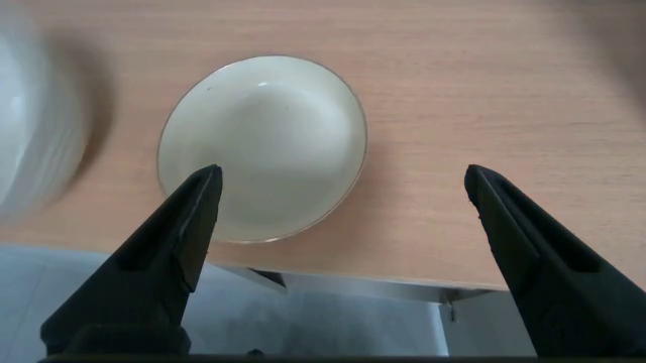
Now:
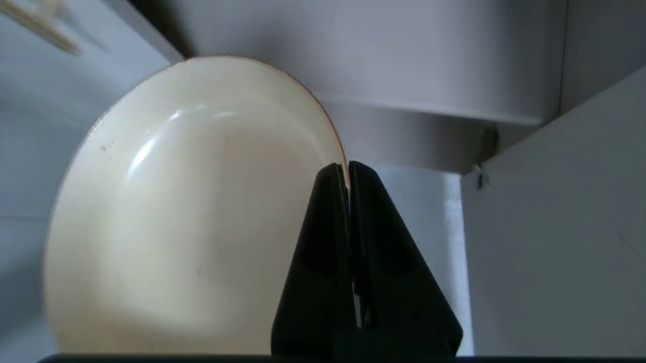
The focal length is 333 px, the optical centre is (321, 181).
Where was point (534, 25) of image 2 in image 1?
hidden
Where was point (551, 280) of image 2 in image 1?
out of view
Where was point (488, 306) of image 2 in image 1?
out of view
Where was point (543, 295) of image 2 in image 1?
out of view
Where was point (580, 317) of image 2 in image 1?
out of view
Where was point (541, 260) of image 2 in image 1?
out of view
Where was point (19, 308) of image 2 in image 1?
out of view
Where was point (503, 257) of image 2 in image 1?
out of view
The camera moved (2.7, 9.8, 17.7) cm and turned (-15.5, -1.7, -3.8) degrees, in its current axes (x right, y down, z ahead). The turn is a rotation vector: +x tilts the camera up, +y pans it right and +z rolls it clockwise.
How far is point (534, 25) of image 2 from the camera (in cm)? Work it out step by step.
In image 1: hidden, so can't triangulate
Estimated depth: about 37.4 cm
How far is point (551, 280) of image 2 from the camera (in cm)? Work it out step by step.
In image 1: out of view, so can't triangulate
Estimated depth: about 34.5 cm
